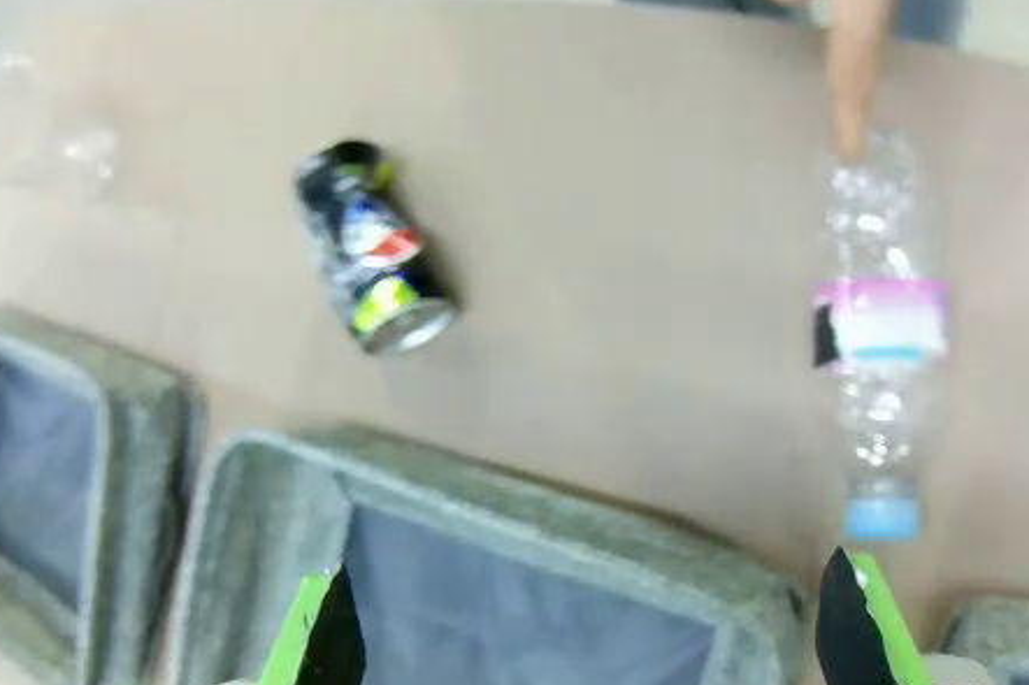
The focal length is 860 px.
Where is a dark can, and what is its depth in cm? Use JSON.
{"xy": [370, 242], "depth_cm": 41.9}
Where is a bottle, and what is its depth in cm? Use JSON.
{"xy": [872, 328], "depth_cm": 31.3}
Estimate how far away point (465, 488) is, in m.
0.372
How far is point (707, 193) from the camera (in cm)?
39.6
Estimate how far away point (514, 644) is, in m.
0.411
